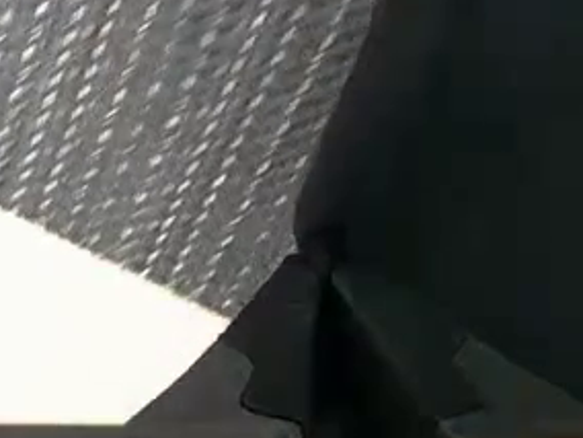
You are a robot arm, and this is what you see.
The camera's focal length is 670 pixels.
Query: Range to the point at [200, 122], in metres? No need to be exact. Tell me briefly.
Result: The point at [200, 122] sits about 0.14 metres away.
Query: What's the z-distance of the point at [559, 356] from the camera, in metres? No need to be exact. Tell me briefly.
Result: I'd say 0.14 metres.
Query: What's the camera's distance to the point at [579, 200], in metres? No need to be exact. Tell me briefly.
Result: Approximately 0.13 metres.
